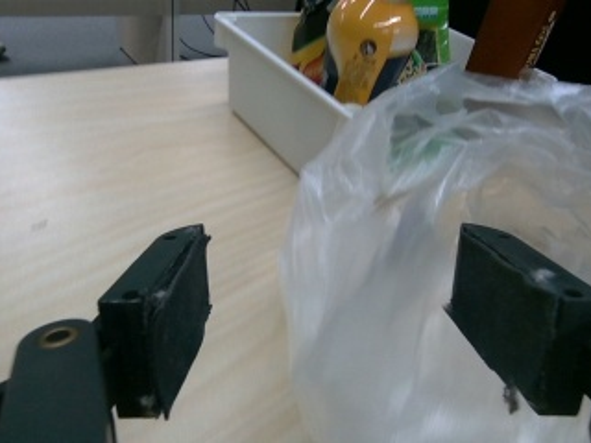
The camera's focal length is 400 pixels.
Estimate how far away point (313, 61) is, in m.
0.375
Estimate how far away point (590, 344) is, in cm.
6.8
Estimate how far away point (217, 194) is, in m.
0.296
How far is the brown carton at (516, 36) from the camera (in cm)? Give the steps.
Real size ≈ 5.8 cm
Endpoints: (483, 24), (543, 46)
Size in pixels = √((543 − 483)² + (46 − 24)²) = 64 px
Depth = focal length × real size / size in pixels = 400 × 5.8 / 64 = 36.2 cm
